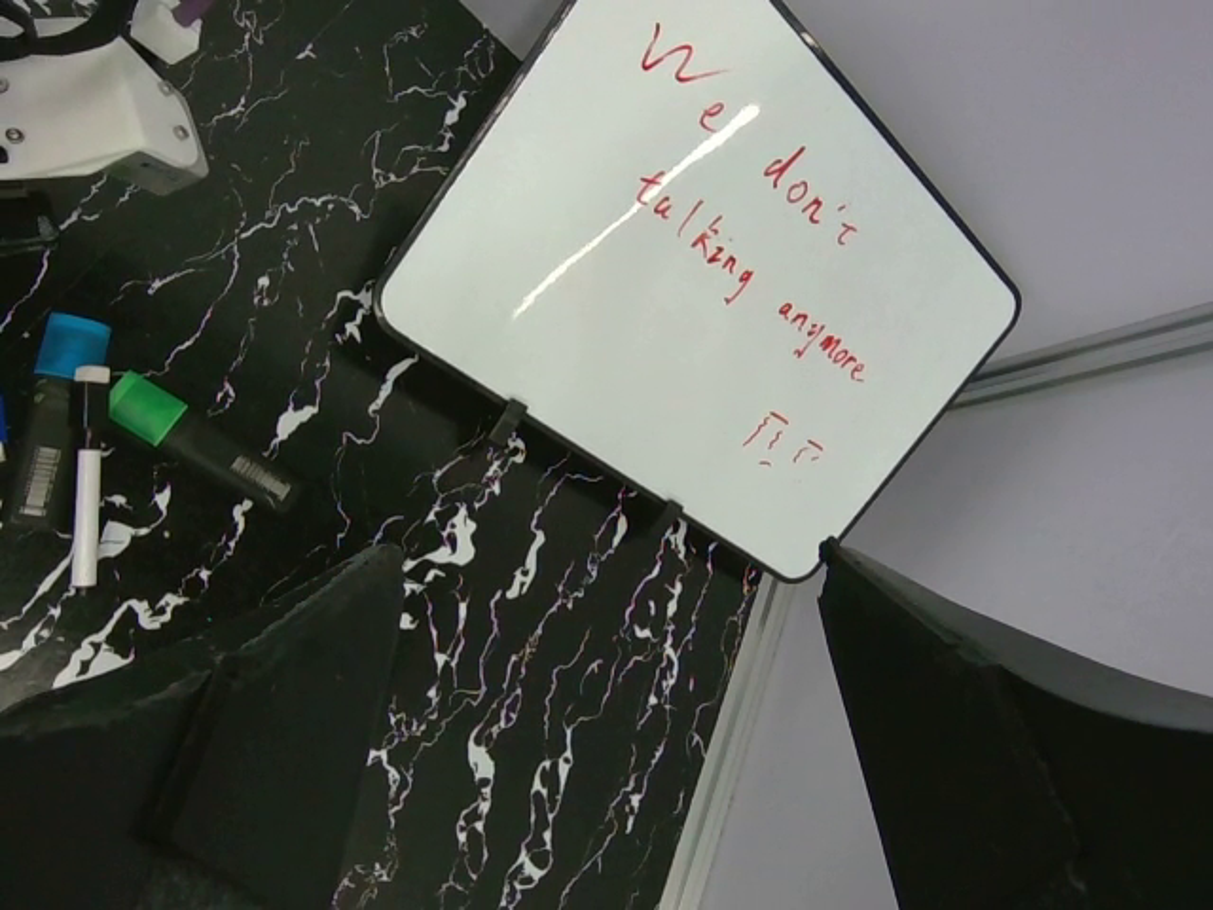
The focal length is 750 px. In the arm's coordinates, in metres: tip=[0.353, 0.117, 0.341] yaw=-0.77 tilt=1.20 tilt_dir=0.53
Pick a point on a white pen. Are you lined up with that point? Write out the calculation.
White pen: pixel (90, 378)
Going straight down, the gripper lands at: (271, 618)
Gap right in the picture ≈ -0.100 m
Gap up in the picture ≈ 0.112 m
Picture right, in the arm's axes = (cos(yaw), sin(yaw)) = (cos(-0.77), sin(-0.77)) = (0.718, -0.696)
Picture up, in the arm's axes = (-sin(yaw), cos(yaw)) = (0.696, 0.718)
Move = gap right · picture right + gap up · picture up = -0.100 · (0.718, -0.696) + 0.112 · (0.696, 0.718) = (0.006, 0.150) m
Goal = tip + move = (0.353, 0.117) + (0.006, 0.150) = (0.359, 0.267) m
Distance to move = √(0.006² + 0.150²) = 0.150 m
Lined up (within 0.02 m)? 0.150 ≥ 0.02, so no
